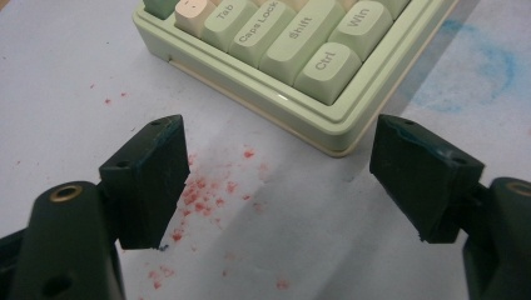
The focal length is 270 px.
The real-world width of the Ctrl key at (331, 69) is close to 22 mm.
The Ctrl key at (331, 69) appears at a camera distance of 101 mm.
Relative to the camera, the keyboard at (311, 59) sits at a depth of 106 mm.
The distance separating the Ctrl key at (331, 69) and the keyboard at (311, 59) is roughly 10 mm.
